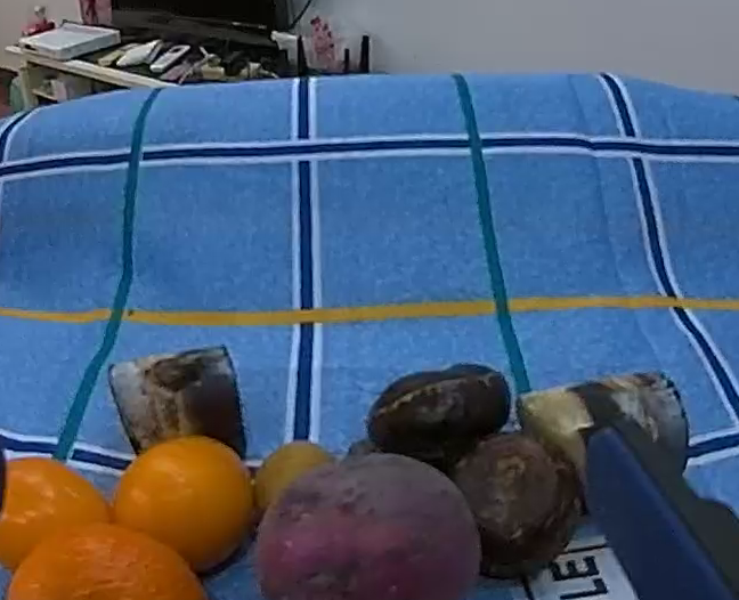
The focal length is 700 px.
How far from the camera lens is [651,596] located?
0.09 m

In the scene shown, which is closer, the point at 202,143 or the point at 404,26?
the point at 202,143

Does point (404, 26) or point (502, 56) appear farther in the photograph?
point (404, 26)

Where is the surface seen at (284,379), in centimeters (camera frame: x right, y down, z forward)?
(-3.0, 2.9, 25.0)

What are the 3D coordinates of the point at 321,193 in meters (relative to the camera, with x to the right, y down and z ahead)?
(-0.021, -0.047, 0.303)

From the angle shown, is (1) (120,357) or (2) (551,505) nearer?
(2) (551,505)

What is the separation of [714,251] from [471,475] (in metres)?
0.19

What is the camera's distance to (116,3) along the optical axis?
6.548 ft

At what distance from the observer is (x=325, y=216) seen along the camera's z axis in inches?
11.75

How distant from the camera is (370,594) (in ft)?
0.46

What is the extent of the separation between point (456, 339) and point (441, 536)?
5.03 inches

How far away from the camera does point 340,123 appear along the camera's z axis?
31.6cm

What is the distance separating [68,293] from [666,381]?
0.794 ft

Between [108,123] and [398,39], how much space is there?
55.66 inches

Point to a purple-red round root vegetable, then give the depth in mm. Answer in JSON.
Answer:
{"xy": [367, 553], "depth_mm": 142}

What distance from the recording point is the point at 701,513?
0.09m

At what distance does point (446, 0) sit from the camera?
1477 mm

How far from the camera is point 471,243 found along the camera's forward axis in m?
0.29

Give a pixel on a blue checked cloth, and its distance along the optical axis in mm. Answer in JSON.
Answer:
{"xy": [394, 226], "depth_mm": 297}
